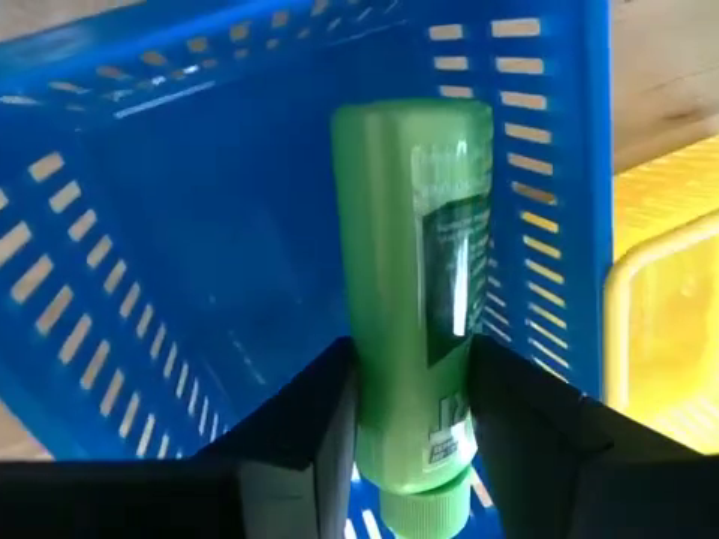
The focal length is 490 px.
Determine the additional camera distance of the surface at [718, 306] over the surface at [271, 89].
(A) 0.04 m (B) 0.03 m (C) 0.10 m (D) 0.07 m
D

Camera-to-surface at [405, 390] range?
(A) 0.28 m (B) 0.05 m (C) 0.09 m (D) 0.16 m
C

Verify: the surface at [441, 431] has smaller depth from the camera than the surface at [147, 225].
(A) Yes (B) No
A

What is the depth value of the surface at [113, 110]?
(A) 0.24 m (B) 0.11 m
B

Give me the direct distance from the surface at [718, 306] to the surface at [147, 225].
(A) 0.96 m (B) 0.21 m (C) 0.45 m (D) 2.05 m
B

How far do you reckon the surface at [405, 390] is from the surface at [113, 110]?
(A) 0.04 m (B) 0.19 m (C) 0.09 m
C

